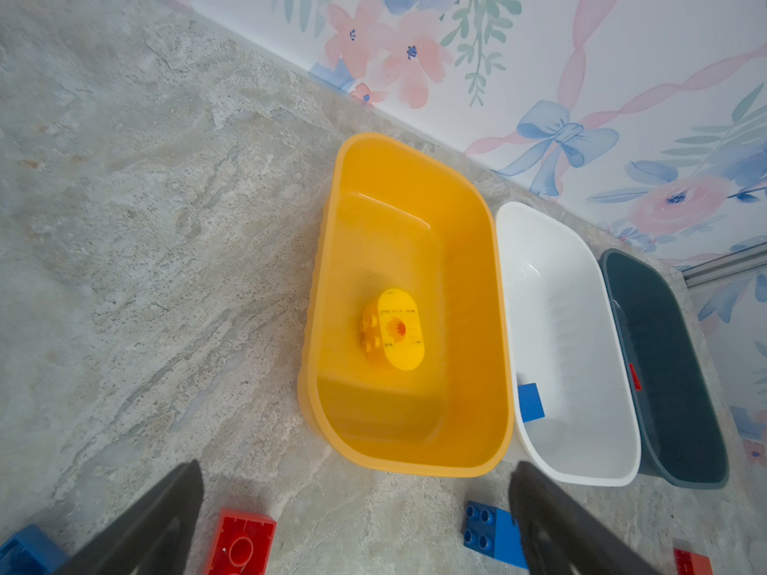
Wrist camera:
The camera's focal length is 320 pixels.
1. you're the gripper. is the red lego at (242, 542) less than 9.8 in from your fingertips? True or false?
true
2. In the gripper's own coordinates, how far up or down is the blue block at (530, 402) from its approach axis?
down 5.8 in
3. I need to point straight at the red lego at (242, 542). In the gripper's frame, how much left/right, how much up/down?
left 2.5 in / down 4.5 in
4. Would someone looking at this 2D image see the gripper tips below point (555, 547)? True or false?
false
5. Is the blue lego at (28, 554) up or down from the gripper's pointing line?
down
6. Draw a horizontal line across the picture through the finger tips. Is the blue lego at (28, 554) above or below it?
below
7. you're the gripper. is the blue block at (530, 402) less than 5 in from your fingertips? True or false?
false
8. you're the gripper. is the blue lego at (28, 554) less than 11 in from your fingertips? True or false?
true
